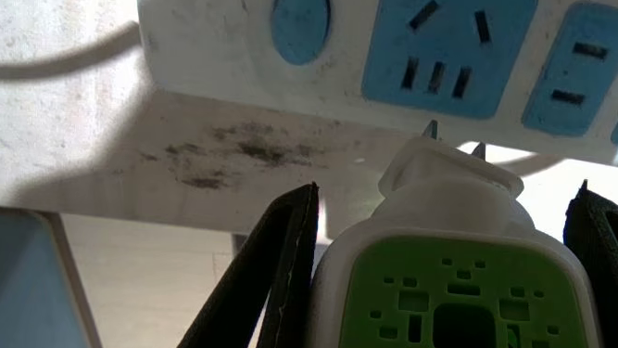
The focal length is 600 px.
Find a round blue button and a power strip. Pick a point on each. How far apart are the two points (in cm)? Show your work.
Round blue button: pixel (301, 15), depth ≈ 14.6 cm
Power strip: pixel (392, 8), depth ≈ 14.7 cm
Difference in the image plane ≈ 2.2 cm
Depth difference = 14.7 − 14.6 = 0.1 cm
Straight-line distance = √(difference in the image plane² + depth difference²) = √(2.2² + 0.1²) = 2.2 cm
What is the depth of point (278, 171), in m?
0.202
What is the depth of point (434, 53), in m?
0.154
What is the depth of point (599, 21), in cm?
15.2
